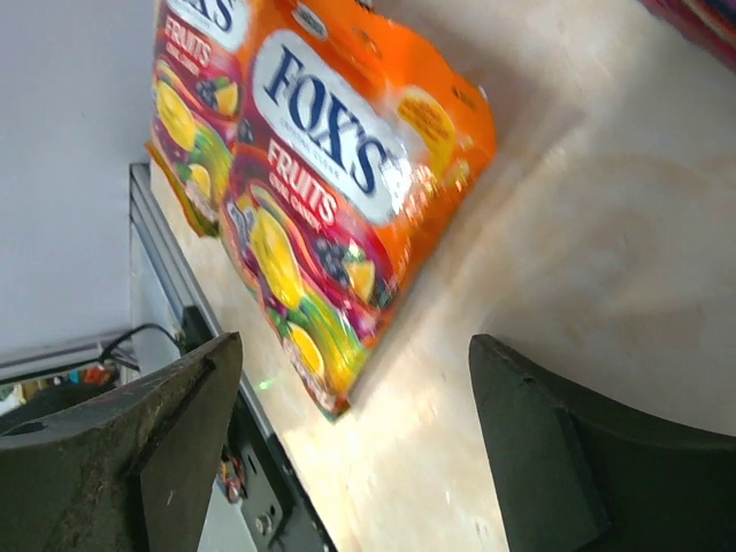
From this vantage point, how far off is point (x=432, y=392)?
0.175 meters
Is point (x=453, y=24) out past 0.29 meters from the camera? Yes or no?
no
From this vantage point, how far off is point (x=451, y=50)?
0.140 meters
Verify: point (x=461, y=493) has smaller depth from the camera than point (x=129, y=35). Yes or no?
yes
Point (x=694, y=391) is how far from the camera?
0.104 meters
